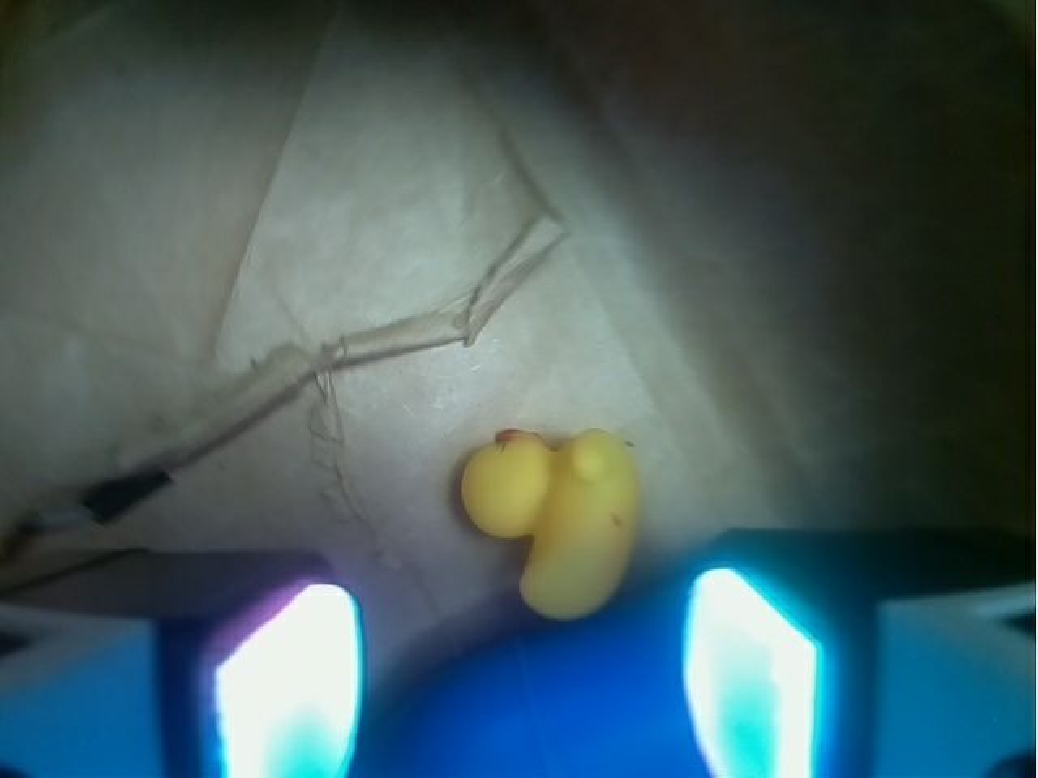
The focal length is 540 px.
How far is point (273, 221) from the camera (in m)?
0.096
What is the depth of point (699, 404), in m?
0.110
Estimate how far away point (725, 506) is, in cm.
11.0
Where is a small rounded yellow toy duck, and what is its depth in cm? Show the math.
Position in the image: (571, 498)
Opposite edges: (476, 524), (636, 524)
Span in the image = 636 − 476 = 160 px
Real span ≈ 2.8 cm
Depth = focal length × real span / span in the image = 540 × 2.8 / 160 = 9.4 cm
